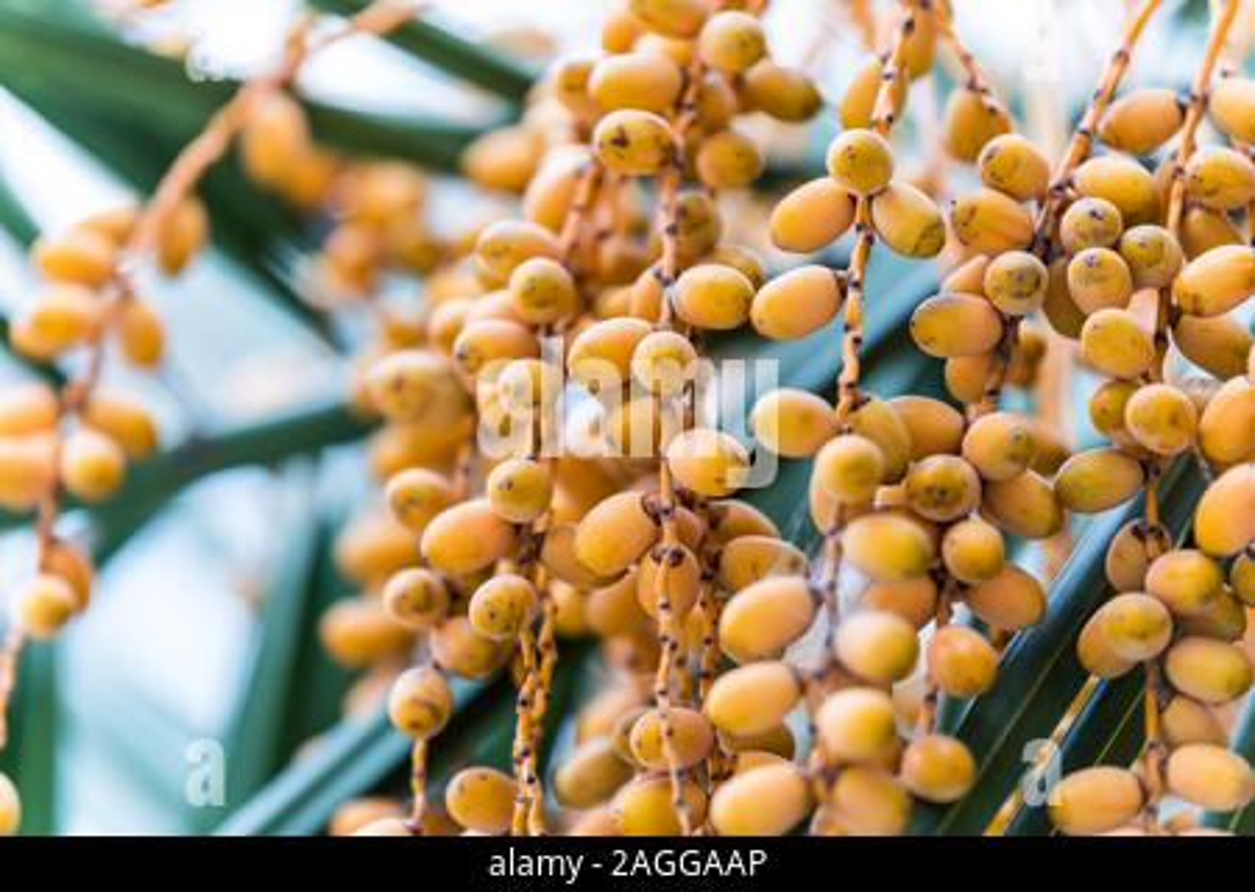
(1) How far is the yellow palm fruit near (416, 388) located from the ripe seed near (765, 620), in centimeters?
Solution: 14 centimeters.
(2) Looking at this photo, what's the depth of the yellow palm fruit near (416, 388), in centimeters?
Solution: 59 centimeters.
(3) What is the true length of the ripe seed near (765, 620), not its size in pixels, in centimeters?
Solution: 2 centimeters.
